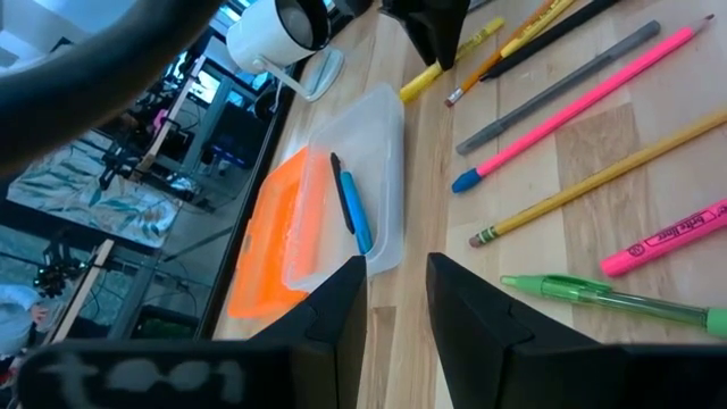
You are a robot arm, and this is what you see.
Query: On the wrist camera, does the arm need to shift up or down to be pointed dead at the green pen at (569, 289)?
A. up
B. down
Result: B. down
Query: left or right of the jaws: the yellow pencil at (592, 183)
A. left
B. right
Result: B. right
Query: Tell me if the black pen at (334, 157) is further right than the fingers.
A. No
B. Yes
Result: A. No
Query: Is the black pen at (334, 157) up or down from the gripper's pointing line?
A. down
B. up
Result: A. down
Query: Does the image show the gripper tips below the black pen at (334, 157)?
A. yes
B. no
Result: A. yes
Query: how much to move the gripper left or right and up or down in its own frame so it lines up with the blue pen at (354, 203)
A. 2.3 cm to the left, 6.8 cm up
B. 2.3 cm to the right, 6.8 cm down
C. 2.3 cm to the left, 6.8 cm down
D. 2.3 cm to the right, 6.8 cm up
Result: C. 2.3 cm to the left, 6.8 cm down
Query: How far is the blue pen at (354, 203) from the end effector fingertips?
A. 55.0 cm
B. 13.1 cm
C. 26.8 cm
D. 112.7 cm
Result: C. 26.8 cm
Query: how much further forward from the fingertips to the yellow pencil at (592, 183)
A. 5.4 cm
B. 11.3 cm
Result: B. 11.3 cm
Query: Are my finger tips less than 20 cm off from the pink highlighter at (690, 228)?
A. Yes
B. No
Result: A. Yes
